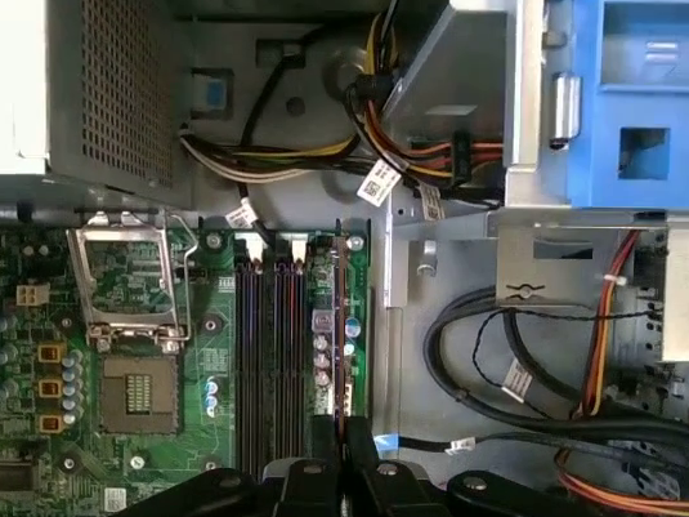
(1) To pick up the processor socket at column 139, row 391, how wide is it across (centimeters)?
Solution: The processor socket at column 139, row 391: about 3.9 centimeters.
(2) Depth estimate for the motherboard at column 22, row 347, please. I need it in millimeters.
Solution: 262 millimeters.
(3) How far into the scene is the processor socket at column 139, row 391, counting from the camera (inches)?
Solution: Its depth is about 10.4 inches.
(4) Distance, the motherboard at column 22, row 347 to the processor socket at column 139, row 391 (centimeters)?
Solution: Best guess: 6.5 centimeters.
